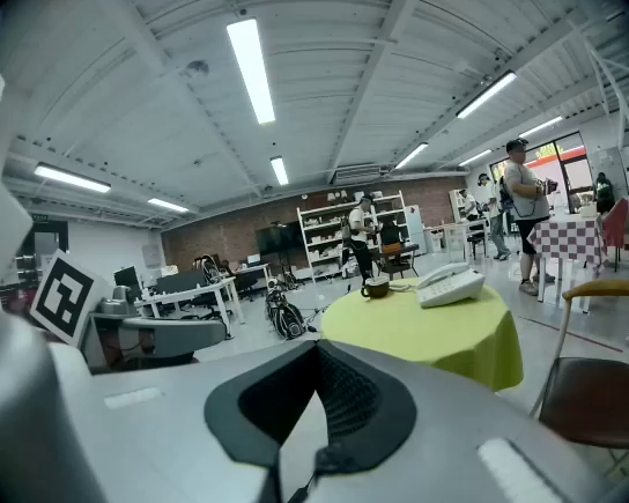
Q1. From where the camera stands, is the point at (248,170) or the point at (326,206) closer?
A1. The point at (248,170).

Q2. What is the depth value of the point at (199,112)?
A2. 149 cm.

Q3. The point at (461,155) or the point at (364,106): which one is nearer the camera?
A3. The point at (364,106).

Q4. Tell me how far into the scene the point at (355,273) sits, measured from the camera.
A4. 387 cm.

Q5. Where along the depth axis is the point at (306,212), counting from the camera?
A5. 437 cm.

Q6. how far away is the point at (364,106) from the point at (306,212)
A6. 271 cm.

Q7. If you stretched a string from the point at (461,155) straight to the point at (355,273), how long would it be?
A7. 398 cm.

